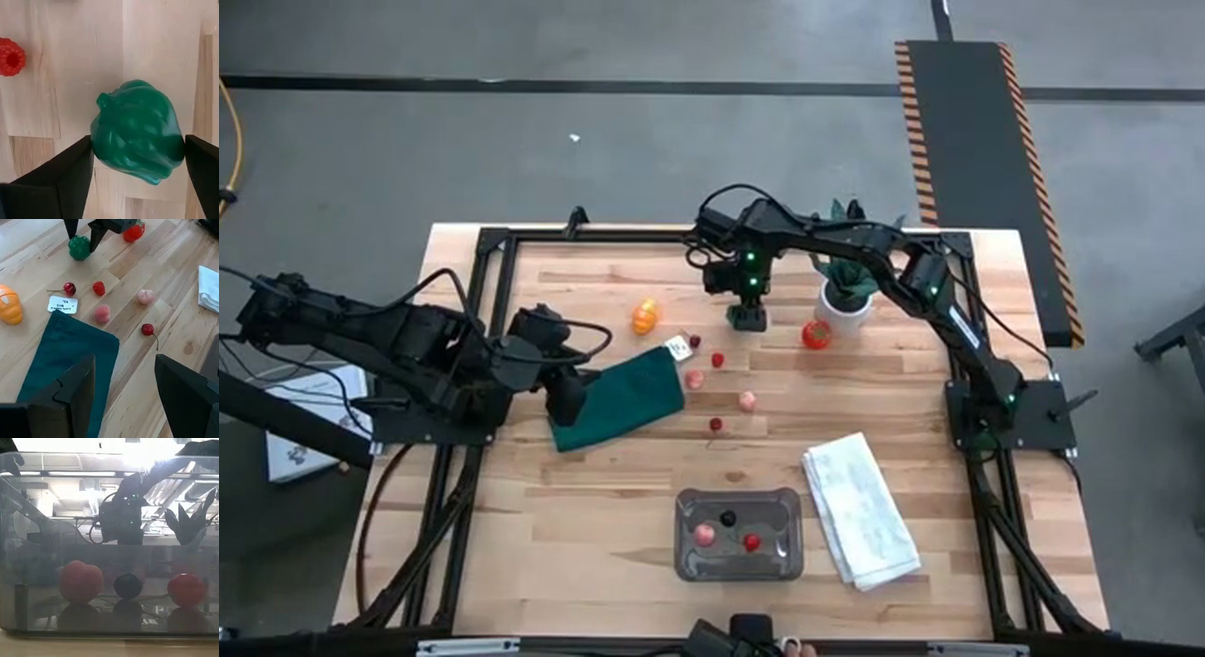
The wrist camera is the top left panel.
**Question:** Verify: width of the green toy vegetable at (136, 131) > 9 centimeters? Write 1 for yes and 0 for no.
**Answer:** 0

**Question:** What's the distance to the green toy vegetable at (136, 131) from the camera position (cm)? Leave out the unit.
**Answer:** 8.8

